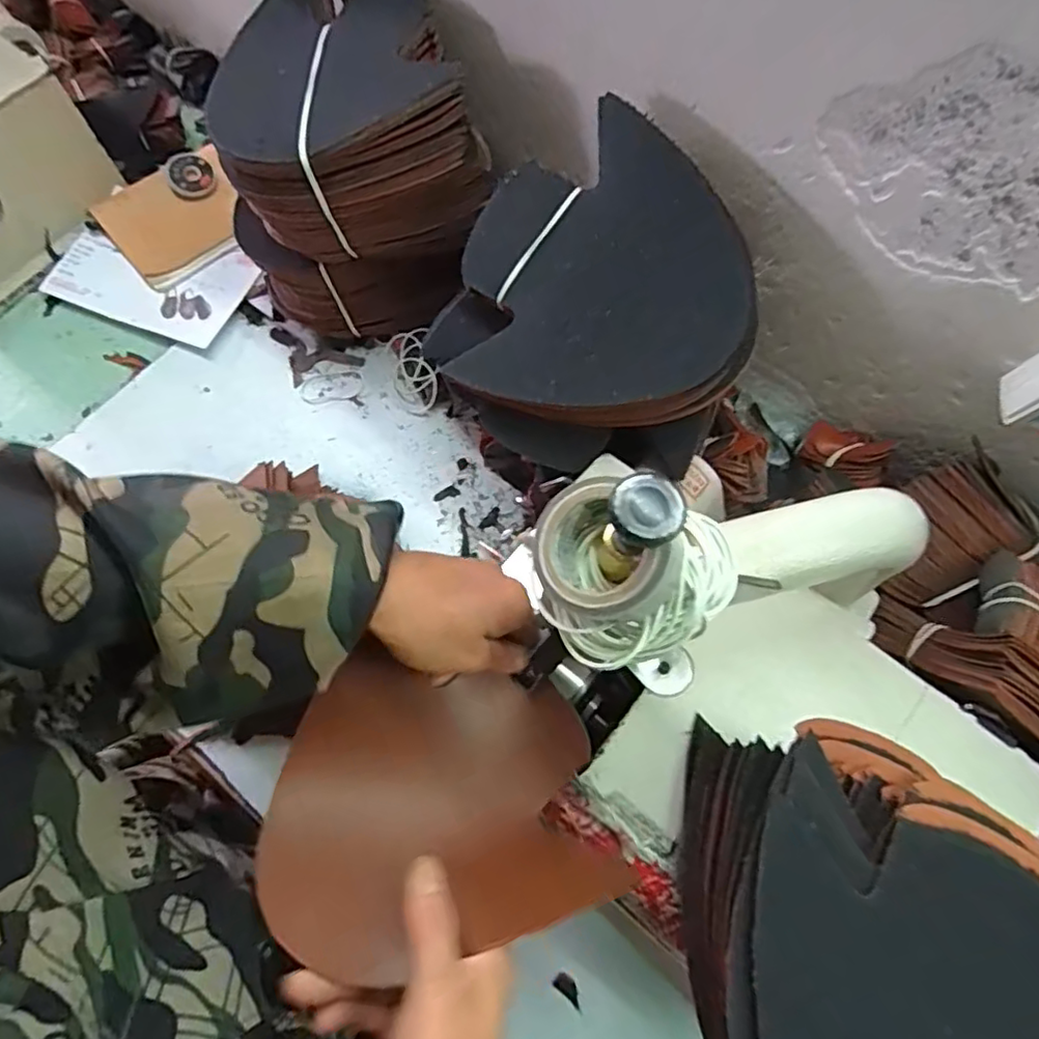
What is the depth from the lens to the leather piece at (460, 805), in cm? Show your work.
Edge pixels: (256, 874), (635, 874)
Real size parallel to the image plane ≈ 20.4 cm
Size in the image = 635 − 256 = 379 px
Focal length ≈ 640 px
Distance = focal length × real size ÷ size in the image = 640 × 20.4 ÷ 379 = 34.4 cm
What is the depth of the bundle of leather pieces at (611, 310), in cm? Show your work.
Edge pixels: (685, 154), (518, 454)
Real size parallel to the image plane ≈ 23.2 cm
Size in the image = √((685 − 518)² + (454 − 154)²) = 343 px
Distance = focal length × real size ÷ size in the image = 640 × 23.2 ÷ 343 = 43.3 cm
